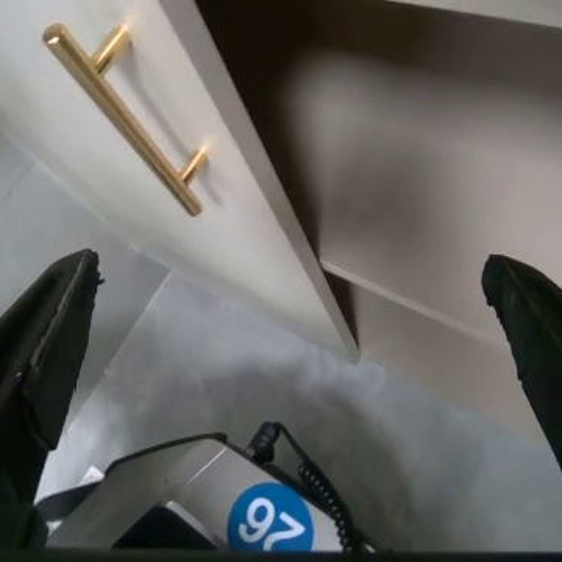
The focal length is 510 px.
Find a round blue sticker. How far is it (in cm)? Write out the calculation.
Pixel: (270, 515)
Edges: (230, 516), (309, 516)
Size in pixels = 309 - 230 = 79 px
Physical size ≈ 9.0 cm
Depth = focal length × physical size / size in pixels = 510 × 9.0 / 79 = 58.1 cm
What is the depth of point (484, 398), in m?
0.598
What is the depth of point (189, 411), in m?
0.873
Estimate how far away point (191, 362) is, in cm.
90.1
